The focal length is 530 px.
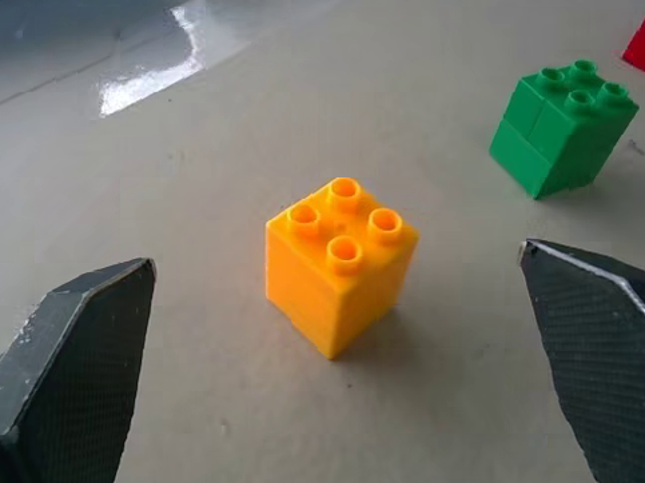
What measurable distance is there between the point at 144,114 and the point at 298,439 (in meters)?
0.162

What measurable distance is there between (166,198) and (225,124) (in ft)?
0.166

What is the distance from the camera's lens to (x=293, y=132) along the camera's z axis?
9.05 inches

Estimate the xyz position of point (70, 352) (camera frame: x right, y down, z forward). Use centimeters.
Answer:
(-3.3, 1.4, 6.6)

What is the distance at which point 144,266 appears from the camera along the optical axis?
0.320 ft

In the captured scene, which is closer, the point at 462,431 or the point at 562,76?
the point at 462,431

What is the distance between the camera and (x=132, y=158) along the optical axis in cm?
21.3

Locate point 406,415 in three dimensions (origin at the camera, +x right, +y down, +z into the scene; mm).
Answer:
(23, 49, 148)

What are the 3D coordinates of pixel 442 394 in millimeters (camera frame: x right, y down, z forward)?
(34, 44, 153)

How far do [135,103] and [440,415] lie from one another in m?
0.186

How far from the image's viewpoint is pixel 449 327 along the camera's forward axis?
0.168 metres

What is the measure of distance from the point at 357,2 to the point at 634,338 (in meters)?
0.292

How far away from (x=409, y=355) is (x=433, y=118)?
0.125 meters

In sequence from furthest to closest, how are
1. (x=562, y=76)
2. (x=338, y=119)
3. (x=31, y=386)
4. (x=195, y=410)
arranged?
(x=338, y=119)
(x=562, y=76)
(x=195, y=410)
(x=31, y=386)

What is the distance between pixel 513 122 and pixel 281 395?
0.453ft

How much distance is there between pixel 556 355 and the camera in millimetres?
94

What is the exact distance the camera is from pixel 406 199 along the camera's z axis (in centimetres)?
20.7

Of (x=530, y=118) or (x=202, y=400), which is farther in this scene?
(x=530, y=118)

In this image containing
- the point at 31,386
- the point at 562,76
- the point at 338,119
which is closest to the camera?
the point at 31,386

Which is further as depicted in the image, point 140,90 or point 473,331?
point 140,90

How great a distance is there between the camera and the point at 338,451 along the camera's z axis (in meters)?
0.140

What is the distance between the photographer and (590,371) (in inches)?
3.26

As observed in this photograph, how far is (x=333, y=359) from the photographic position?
159 millimetres
